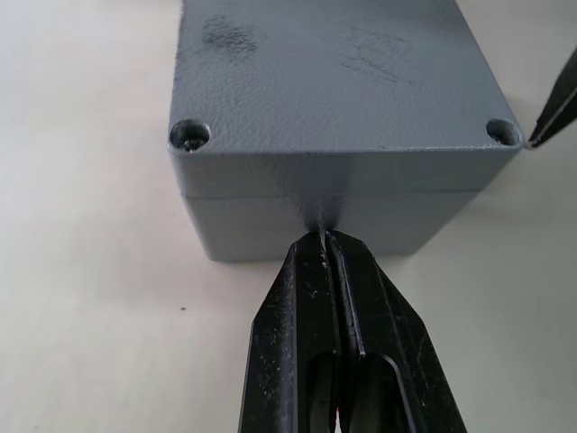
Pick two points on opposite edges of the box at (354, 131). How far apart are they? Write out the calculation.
Actual span ≈ 7.4 cm
Edges: (169, 131), (520, 131)
Span in the image = 520 - 169 = 351 px
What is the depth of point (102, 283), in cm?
11.3
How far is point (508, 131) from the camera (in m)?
0.08
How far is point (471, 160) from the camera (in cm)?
7.6
